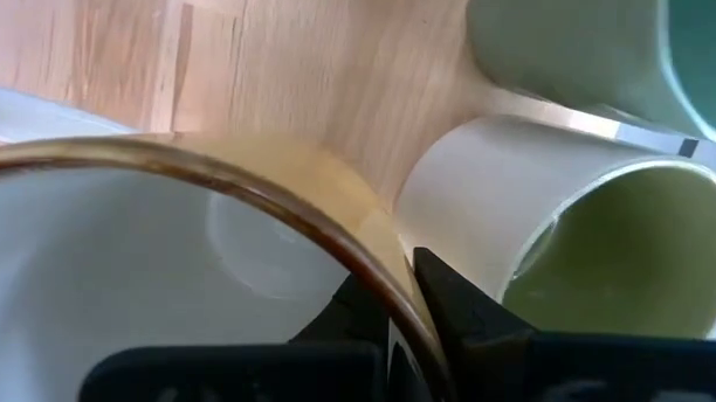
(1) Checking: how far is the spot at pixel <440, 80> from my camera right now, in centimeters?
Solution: Its depth is about 18.7 centimeters.
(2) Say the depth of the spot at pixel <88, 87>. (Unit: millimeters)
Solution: 181 millimeters, roughly.
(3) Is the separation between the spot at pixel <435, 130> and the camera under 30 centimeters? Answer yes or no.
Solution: yes
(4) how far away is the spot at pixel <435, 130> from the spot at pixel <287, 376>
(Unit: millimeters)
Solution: About 175 millimeters.
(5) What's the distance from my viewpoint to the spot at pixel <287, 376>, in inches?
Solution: Estimated at 1.4 inches.
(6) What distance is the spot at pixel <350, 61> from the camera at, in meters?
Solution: About 0.170 meters from the camera.
